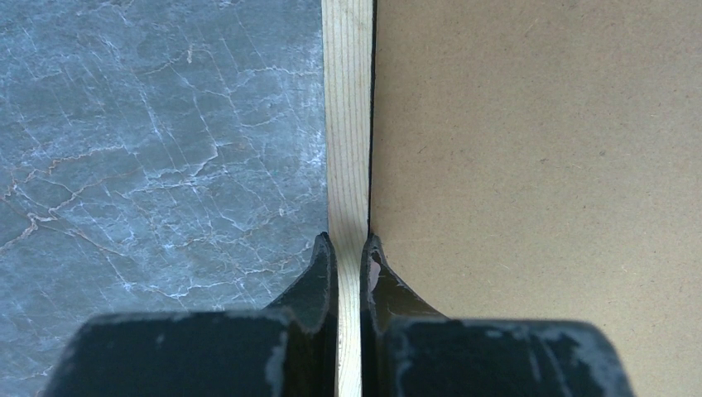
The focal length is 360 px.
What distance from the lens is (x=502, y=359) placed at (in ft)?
0.10

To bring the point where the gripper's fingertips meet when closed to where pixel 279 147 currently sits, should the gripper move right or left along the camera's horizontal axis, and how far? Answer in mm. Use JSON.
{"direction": "left", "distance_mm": 30}

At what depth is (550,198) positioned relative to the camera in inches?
5.76

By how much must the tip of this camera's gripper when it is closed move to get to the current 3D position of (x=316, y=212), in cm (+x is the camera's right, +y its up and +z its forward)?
(-1.6, 1.3, 1.0)

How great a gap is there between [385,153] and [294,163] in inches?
1.52

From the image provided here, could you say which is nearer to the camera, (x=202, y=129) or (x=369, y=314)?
(x=369, y=314)

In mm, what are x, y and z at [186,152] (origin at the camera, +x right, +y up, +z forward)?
(-72, 20, 151)

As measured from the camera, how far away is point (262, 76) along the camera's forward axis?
13.5 cm

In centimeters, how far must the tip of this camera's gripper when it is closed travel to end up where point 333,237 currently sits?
0.9

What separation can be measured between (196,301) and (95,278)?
2.12 inches

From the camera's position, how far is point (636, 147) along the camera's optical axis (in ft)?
0.44

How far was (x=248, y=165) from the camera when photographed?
152 mm

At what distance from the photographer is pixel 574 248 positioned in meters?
0.16

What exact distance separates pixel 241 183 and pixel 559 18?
5.29 inches

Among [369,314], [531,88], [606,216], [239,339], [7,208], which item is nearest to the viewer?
[239,339]

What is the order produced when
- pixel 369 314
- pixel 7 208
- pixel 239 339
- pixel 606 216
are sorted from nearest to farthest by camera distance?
pixel 239 339 < pixel 369 314 < pixel 606 216 < pixel 7 208

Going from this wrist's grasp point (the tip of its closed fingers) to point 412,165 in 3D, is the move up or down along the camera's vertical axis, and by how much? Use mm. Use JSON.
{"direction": "up", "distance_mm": 32}

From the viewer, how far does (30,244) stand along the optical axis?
180mm

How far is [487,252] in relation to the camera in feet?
0.52

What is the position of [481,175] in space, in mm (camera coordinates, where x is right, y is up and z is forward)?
(50, 10, 143)

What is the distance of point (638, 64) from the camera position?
12.3 centimetres

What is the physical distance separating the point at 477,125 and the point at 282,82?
0.07m

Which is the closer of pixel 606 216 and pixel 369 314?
pixel 369 314

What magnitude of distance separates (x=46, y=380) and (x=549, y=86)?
1.074ft

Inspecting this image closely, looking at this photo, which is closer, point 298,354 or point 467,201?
point 298,354

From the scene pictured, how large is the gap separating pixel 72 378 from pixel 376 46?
0.398 feet

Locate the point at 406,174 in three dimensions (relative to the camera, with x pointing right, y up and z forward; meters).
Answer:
(0.020, 0.010, 0.145)
